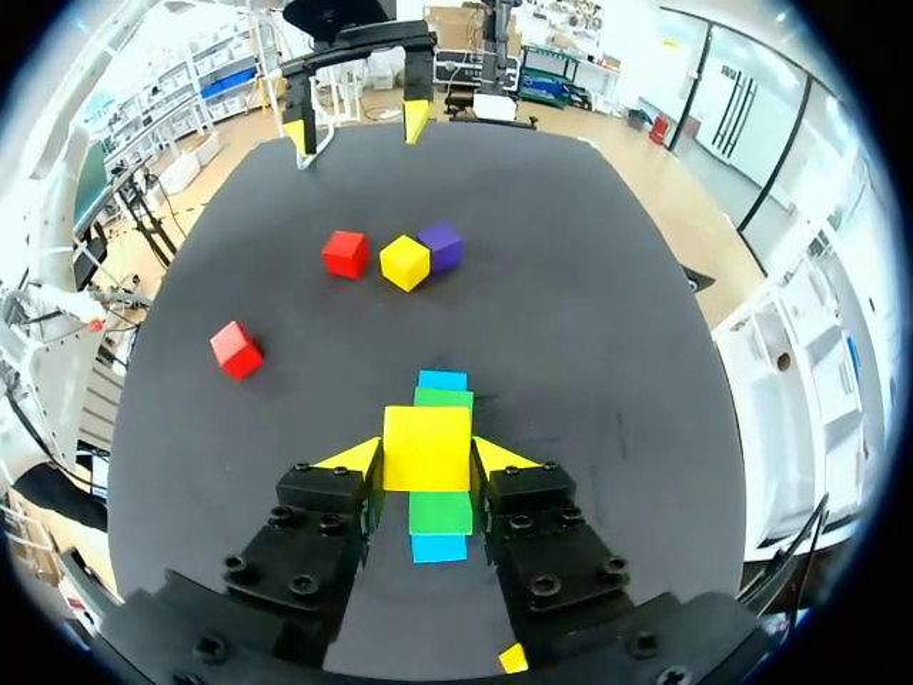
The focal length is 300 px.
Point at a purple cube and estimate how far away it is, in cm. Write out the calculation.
Pixel: (445, 243)
Endpoints: (434, 225), (452, 268)
Span in pixels = sqrt((452 - 434)^2 + (268 - 225)^2) = 47 px
Real span ≈ 4.1 cm
Distance = focal length * real span / span in pixels = 300 * 4.1 / 47 = 26.2 cm
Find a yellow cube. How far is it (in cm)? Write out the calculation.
Pixel: (404, 257)
Endpoints: (389, 246), (422, 279)
Span in pixels = sqrt((422 - 389)^2 + (279 - 246)^2) = 47 px
Real span ≈ 4.0 cm
Distance = focal length * real span / span in pixels = 300 * 4.0 / 47 = 25.5 cm
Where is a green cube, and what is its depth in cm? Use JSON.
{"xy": [435, 513], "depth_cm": 12.3}
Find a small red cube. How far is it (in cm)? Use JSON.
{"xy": [238, 357], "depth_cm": 19.6}
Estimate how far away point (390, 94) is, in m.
2.712
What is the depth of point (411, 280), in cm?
25.1
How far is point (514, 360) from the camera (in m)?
0.229
